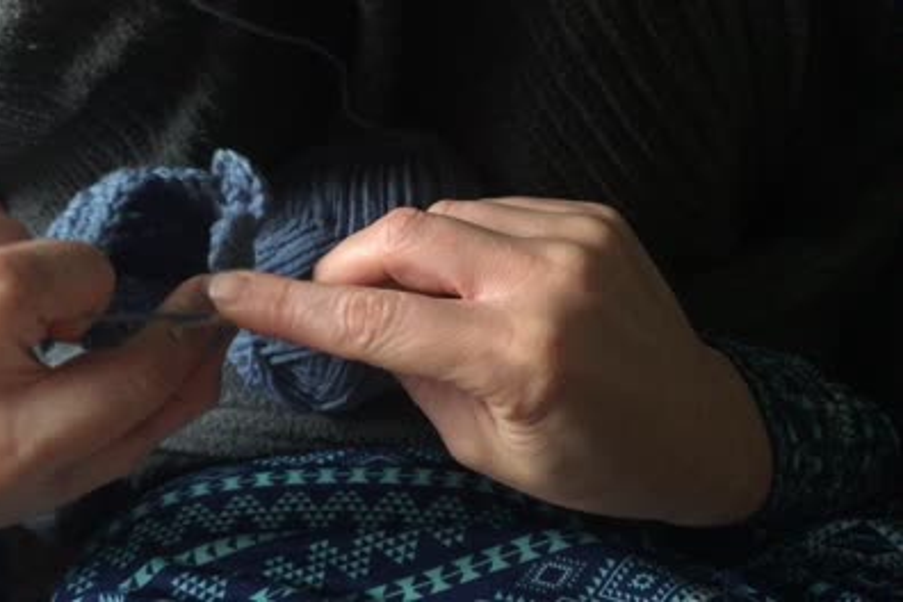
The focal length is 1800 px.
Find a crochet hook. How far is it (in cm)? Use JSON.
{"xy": [160, 318], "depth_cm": 54.2}
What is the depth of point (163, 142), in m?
0.647
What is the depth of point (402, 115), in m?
0.673
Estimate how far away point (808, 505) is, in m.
0.674
